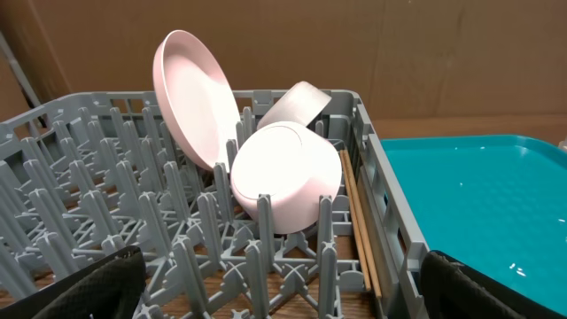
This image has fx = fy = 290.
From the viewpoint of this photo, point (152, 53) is 56.2 cm away.
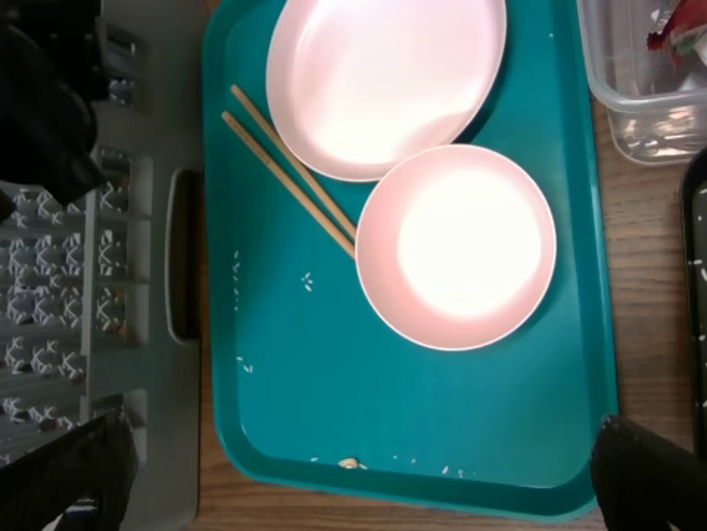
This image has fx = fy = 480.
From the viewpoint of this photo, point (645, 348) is 27.1 cm away.
